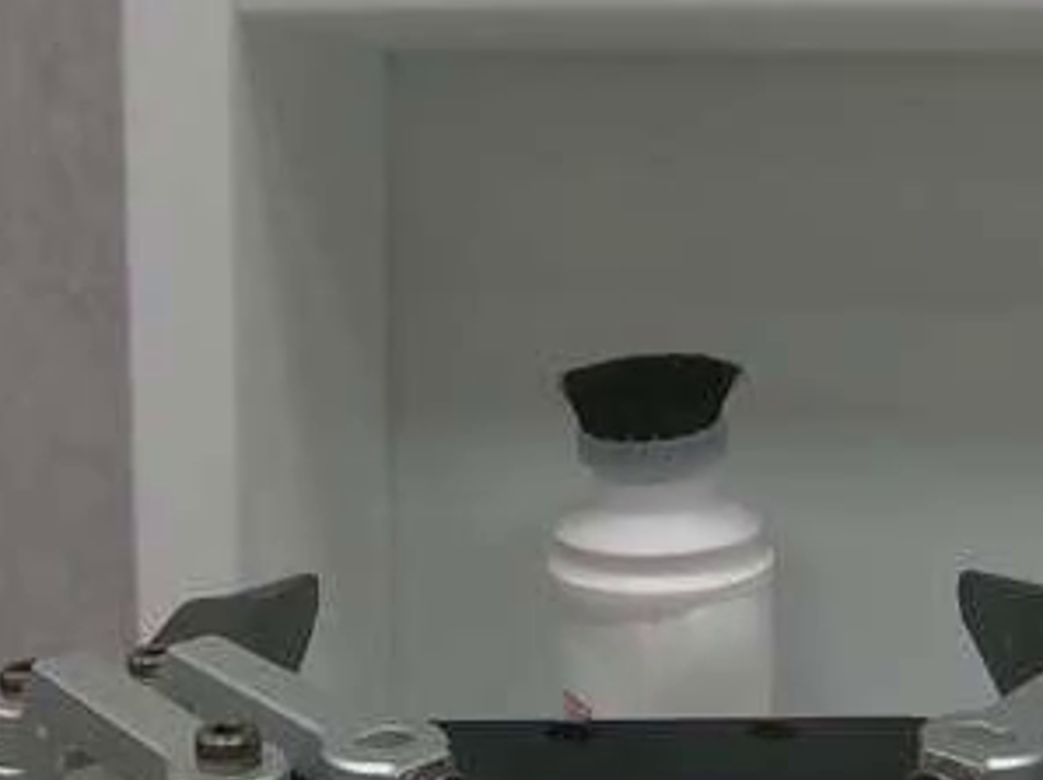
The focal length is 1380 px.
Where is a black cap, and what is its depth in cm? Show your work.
Position in the image: (645, 396)
Edges: (568, 398), (726, 398)
Size in pixels = 726 − 568 = 158 px
Real size ≈ 2.7 cm
Depth = focal length × real size / size in pixels = 1380 × 2.7 / 158 = 23.6 cm
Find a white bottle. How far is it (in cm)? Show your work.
Position in the image: (659, 571)
Edges: (558, 535), (764, 535)
Size in pixels = 764 − 558 = 206 px
Real size ≈ 3.5 cm
Depth = focal length × real size / size in pixels = 1380 × 3.5 / 206 = 23.4 cm
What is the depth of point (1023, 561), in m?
0.287
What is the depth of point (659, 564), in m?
0.226
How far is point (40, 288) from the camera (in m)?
0.316
